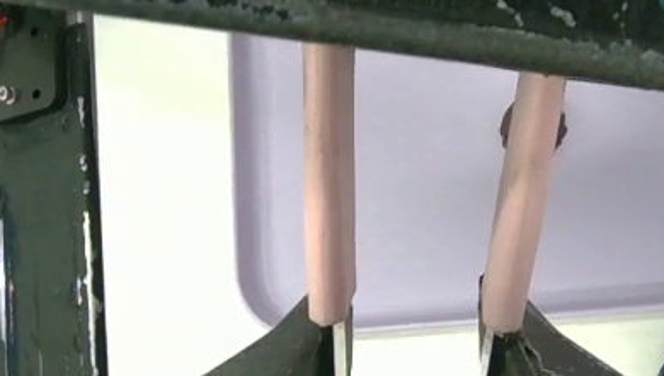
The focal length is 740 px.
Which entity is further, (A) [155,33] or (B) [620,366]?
(A) [155,33]

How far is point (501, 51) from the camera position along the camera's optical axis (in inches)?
2.82

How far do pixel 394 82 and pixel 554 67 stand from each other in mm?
289

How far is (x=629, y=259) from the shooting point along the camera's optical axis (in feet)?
0.976

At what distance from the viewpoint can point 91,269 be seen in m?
0.428

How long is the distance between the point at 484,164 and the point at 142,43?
218mm

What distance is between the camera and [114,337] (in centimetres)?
41.5

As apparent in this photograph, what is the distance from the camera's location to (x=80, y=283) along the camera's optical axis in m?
0.429

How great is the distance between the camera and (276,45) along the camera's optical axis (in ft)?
1.292

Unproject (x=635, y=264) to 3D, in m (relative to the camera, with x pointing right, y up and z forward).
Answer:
(0.128, -0.032, 0.296)

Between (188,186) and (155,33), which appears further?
(155,33)

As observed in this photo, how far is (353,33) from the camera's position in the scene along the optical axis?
72mm

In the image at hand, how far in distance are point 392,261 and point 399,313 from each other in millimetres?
25

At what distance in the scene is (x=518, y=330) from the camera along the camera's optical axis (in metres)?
0.108

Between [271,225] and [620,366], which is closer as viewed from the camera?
[620,366]

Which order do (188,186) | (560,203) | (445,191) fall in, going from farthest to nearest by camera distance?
(188,186) > (445,191) > (560,203)

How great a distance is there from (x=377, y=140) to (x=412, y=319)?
88 mm

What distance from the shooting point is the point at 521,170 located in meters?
0.108

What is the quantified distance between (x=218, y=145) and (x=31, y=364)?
16.7 centimetres

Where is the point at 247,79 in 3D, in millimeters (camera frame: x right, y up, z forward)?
(-43, 57, 398)

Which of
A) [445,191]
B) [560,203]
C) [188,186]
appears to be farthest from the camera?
[188,186]

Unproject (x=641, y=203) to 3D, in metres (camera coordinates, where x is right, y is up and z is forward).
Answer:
(0.131, -0.006, 0.299)

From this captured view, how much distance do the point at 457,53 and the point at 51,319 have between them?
1.340 feet
